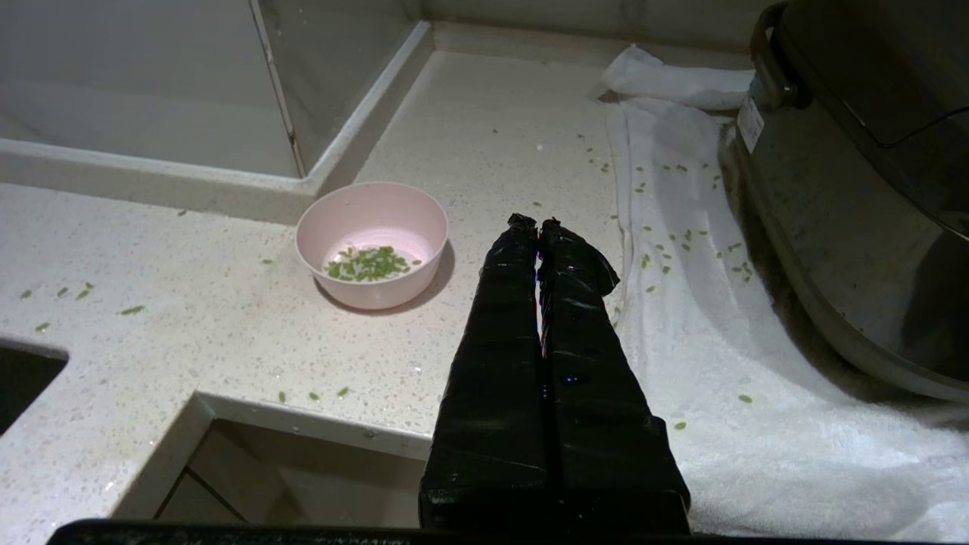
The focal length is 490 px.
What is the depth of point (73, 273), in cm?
41.0
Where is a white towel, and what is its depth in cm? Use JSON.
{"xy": [819, 455], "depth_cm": 32.0}
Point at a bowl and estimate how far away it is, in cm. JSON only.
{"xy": [375, 214], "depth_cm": 44.1}
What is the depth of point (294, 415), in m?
0.342
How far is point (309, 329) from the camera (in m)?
0.383
